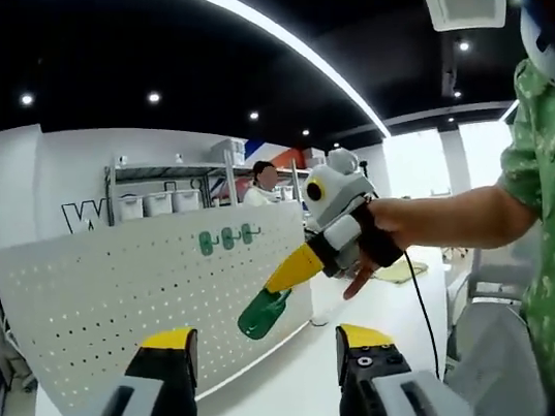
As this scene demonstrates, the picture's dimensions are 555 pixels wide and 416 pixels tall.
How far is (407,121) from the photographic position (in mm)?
4467

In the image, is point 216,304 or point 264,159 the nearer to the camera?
point 216,304

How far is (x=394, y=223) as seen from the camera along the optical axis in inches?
8.92

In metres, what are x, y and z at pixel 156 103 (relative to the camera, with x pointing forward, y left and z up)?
(2.407, 1.604, 1.468)

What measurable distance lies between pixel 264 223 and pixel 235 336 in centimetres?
26.5

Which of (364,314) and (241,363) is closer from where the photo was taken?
(241,363)

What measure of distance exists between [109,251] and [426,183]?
5967 mm

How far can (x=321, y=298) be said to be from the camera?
76.6cm

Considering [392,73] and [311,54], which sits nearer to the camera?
[311,54]

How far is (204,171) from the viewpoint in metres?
2.89

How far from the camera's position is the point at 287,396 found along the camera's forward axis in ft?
0.99

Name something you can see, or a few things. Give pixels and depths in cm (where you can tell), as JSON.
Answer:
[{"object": "white pegboard", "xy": [150, 274], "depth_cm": 29.5}, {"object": "person", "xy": [260, 184]}, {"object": "white counter", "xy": [279, 408], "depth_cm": 27.2}]

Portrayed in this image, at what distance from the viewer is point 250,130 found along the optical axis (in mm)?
4016

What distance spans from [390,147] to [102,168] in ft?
20.23

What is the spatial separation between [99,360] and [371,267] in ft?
1.41

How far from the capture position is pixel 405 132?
4.88m

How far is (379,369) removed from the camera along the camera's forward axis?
0.207 feet

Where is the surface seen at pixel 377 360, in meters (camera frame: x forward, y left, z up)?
(0.069, -0.044, -0.063)
